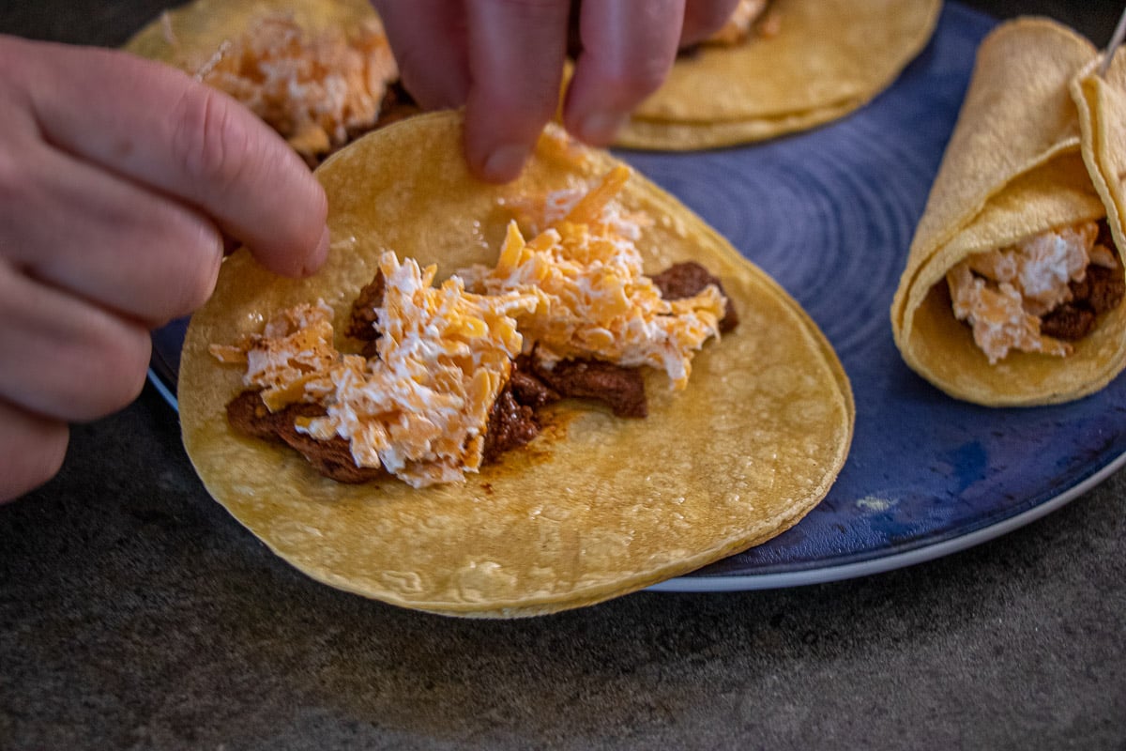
**Question:** Work out how far the flat tortilla on plate at (567, 473) is from the camera's viewpoint.
**Answer:** 30.8 centimeters

**Question:** Would the shredded beef filling at (503, 410) be more than 50 centimeters from the camera in this shot?
**Answer:** No

**Question:** Tell me the distance between the camera and the cheese pile on meat at (477, 338).
**Answer:** 29.9 centimeters

